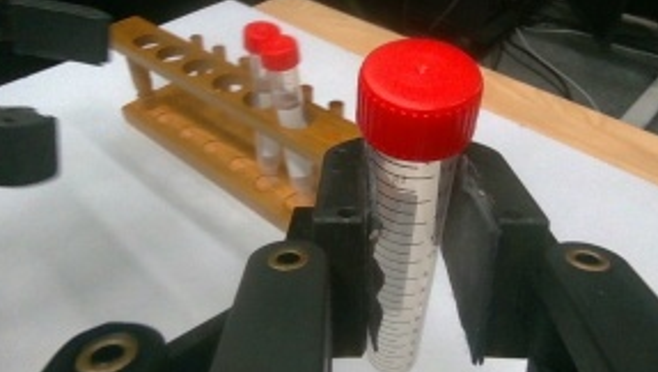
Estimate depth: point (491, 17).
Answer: 164.3 cm
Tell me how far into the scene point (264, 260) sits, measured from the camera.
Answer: 7.0 cm
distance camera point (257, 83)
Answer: 28.9 cm
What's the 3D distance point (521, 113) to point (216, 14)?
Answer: 36.6 cm
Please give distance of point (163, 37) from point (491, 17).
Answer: 152.0 cm
